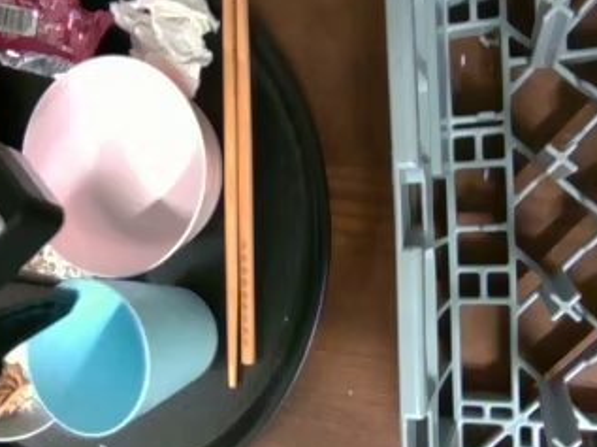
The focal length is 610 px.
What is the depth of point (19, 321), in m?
0.277
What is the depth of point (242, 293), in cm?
35.5
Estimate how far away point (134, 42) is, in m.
0.361
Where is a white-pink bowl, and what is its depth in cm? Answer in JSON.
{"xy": [119, 149], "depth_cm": 38.1}
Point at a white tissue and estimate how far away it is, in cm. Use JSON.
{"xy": [164, 19], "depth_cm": 35.1}
